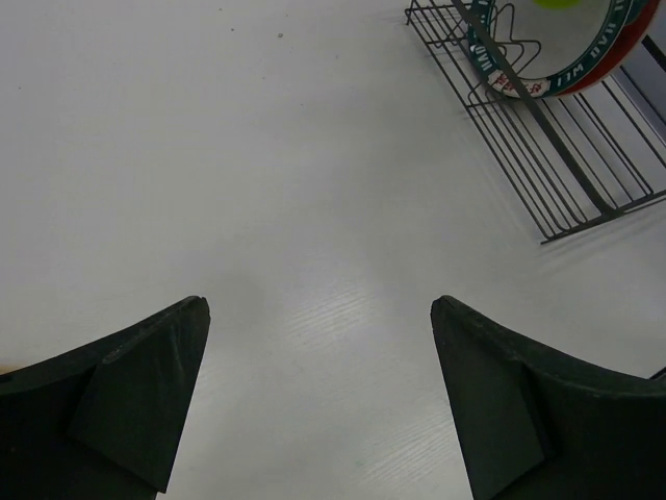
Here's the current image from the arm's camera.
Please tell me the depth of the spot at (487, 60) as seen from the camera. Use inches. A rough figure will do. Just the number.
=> 21
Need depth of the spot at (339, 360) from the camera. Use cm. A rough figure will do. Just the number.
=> 37
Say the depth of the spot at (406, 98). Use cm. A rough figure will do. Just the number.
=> 51
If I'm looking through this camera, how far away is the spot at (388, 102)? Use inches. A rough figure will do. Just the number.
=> 20
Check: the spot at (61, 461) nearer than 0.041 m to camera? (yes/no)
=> no
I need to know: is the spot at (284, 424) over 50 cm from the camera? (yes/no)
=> no
